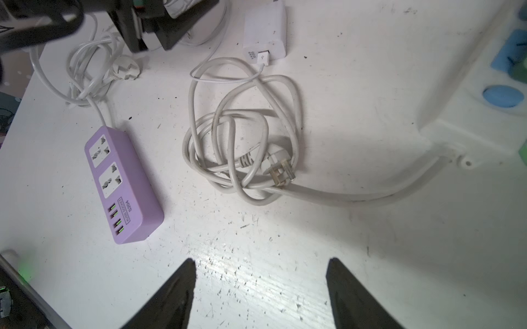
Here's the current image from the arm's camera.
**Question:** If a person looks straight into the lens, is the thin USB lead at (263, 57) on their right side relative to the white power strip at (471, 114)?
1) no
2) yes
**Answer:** 2

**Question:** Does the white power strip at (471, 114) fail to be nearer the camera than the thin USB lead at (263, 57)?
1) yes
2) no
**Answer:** 2

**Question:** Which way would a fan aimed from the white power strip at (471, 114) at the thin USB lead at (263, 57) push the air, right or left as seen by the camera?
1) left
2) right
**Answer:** 1

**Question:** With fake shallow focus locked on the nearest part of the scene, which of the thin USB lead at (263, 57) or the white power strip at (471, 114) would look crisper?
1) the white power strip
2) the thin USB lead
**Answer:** 1

